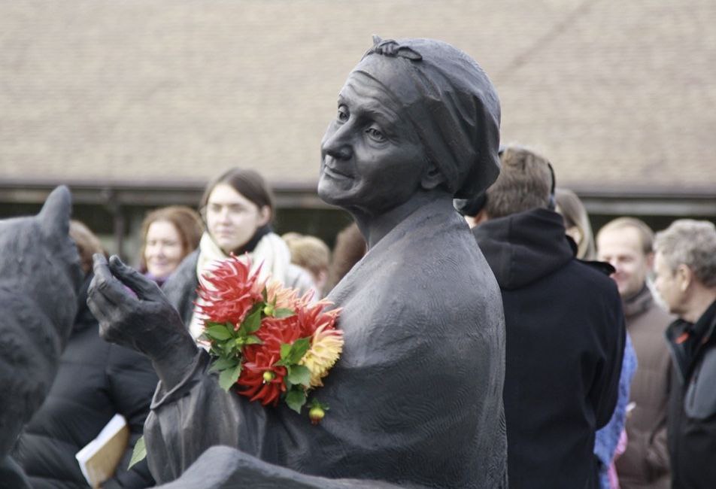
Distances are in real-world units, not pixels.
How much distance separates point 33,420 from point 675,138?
77.6 feet

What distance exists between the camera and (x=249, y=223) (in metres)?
10.5

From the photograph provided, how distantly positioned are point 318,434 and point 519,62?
30527mm

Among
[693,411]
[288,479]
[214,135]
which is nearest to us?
[288,479]

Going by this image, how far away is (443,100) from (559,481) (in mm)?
3438

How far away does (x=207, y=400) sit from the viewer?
463 cm

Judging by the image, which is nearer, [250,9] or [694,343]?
[694,343]

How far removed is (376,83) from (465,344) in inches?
23.8

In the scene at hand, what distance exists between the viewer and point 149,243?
40.6 ft

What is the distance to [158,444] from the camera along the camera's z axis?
15.3ft

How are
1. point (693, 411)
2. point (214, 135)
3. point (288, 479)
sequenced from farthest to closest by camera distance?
point (214, 135)
point (693, 411)
point (288, 479)

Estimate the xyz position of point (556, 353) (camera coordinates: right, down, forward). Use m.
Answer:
(0.70, 0.38, 8.11)

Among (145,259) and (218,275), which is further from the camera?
(145,259)

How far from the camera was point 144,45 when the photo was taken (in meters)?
38.4

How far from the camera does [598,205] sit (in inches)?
1134

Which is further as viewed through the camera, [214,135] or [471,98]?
[214,135]

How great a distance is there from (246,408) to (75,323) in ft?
14.5

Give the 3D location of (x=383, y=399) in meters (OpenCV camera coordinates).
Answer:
(0.05, 0.31, 4.63)

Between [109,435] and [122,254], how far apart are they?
23.4 meters

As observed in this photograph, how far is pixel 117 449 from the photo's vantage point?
780 centimetres

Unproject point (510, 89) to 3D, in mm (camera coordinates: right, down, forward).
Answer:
(2234, -2267, 33737)

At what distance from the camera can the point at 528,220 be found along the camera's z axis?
26.8 feet

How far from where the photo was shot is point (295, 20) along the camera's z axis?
128ft
